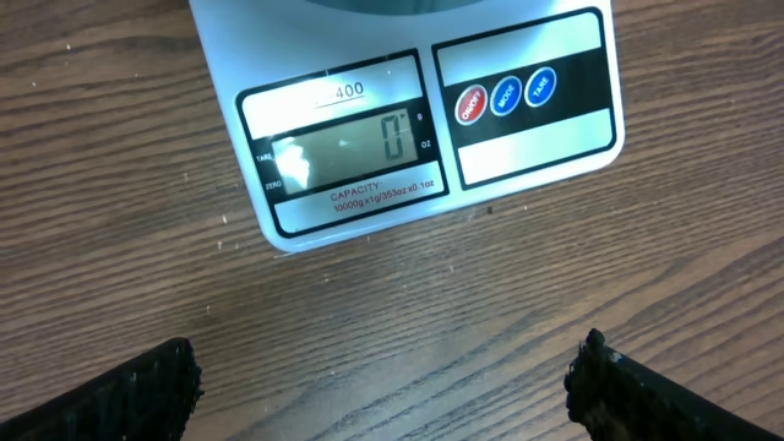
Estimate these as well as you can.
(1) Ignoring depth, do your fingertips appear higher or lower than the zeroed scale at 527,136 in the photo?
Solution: Lower.
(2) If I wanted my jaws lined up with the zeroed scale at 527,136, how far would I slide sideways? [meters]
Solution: 0.054 meters right.
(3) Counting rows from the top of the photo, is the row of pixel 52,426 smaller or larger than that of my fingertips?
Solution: Larger.
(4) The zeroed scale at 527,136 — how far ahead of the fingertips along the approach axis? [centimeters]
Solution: 8.5 centimeters.
